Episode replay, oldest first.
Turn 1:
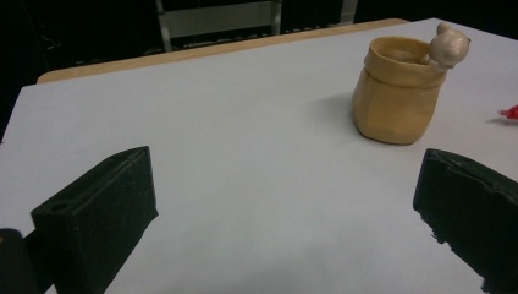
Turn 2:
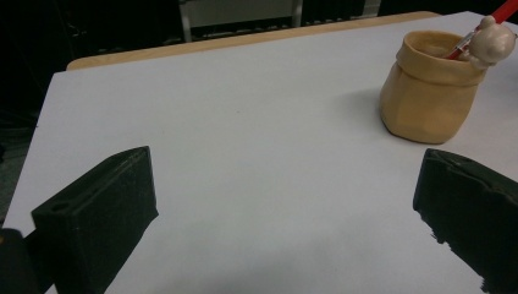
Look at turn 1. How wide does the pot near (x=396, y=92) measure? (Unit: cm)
6.9
